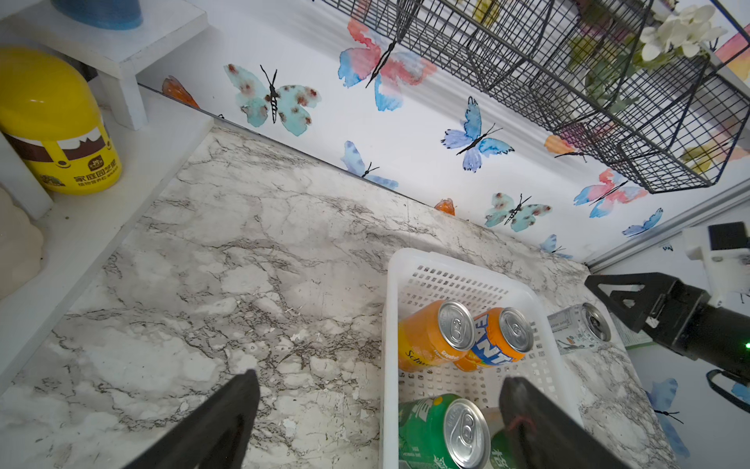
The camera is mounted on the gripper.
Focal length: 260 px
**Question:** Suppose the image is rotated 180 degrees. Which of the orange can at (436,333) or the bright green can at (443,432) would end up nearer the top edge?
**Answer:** the bright green can

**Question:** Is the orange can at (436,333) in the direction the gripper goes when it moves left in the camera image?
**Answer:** no

